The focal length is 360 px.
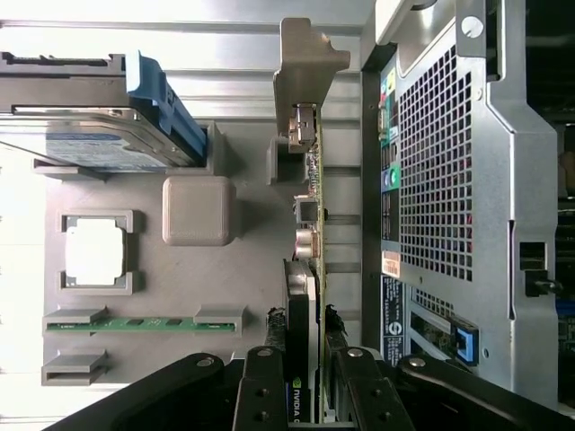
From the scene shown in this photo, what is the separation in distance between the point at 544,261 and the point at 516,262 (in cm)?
1.1

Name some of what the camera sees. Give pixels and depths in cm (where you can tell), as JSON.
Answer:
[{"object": "tray", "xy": [252, 269], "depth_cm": 28.6}, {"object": "gpu", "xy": [313, 179]}, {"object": "hard drive", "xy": [89, 148], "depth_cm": 19.4}]

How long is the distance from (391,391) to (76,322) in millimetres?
254

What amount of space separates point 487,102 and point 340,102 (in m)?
0.17

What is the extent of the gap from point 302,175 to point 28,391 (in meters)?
0.28

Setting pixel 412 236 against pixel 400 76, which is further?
pixel 400 76

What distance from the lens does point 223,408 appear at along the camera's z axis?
0.320 feet

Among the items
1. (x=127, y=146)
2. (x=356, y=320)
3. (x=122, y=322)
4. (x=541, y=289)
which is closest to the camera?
(x=541, y=289)

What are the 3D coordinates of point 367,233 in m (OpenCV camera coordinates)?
(0.063, 0.011, 0.279)

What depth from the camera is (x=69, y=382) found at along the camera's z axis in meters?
0.26

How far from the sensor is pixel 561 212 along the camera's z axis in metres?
0.28

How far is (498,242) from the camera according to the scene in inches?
5.29

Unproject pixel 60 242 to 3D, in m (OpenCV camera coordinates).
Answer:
(-0.180, 0.019, 0.279)

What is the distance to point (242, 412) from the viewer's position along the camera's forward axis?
7.5 cm

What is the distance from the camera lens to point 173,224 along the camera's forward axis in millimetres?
145

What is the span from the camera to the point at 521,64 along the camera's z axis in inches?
5.60

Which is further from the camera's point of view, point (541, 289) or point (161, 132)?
point (161, 132)

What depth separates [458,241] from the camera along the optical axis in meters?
0.16
